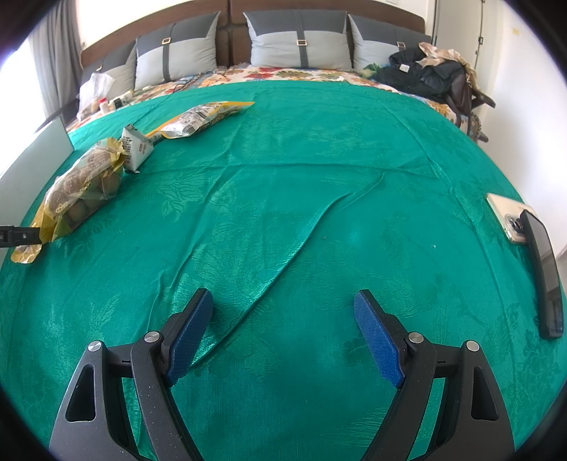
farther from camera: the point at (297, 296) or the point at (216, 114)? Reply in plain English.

The point at (216, 114) is further.

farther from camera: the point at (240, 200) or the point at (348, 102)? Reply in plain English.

The point at (348, 102) is further.

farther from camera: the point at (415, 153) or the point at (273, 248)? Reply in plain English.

The point at (415, 153) is further.

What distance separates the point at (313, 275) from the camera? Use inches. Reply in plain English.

It's 5.0 inches away.

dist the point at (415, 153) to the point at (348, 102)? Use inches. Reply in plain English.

They're about 6.9 inches apart.

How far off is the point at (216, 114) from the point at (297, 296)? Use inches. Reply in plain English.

Approximately 9.8 inches.

